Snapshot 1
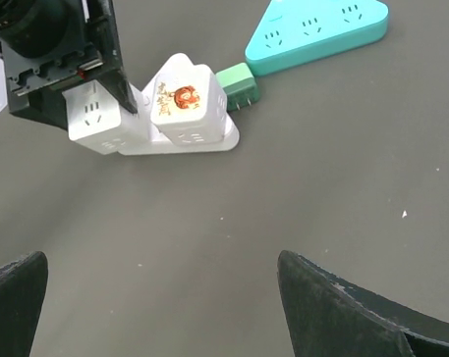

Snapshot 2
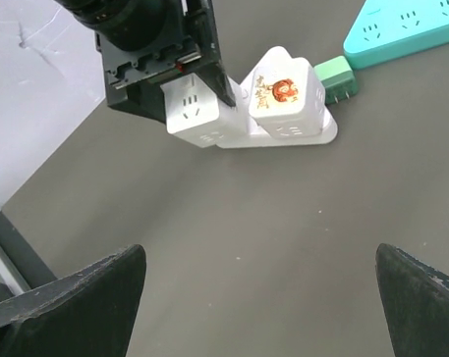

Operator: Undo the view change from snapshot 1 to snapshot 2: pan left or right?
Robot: right
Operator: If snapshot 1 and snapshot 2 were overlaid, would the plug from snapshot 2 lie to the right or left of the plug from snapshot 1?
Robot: right
